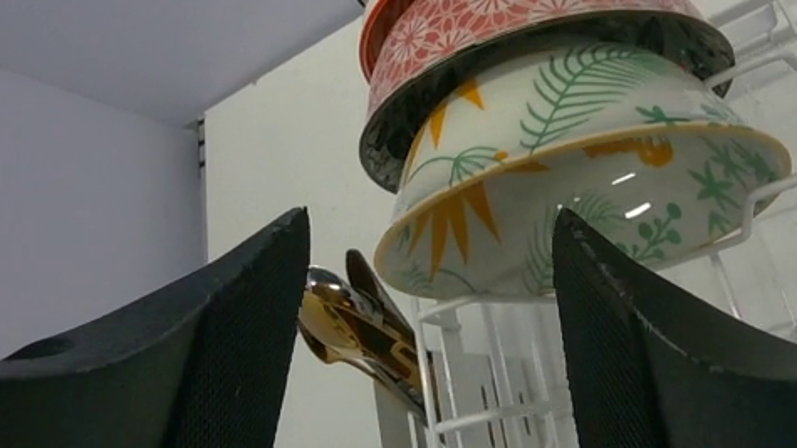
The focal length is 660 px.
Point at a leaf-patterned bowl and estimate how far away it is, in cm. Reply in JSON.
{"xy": [661, 188], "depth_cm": 22.9}
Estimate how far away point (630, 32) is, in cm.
17.6
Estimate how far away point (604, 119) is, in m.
0.148
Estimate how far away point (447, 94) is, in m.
0.187
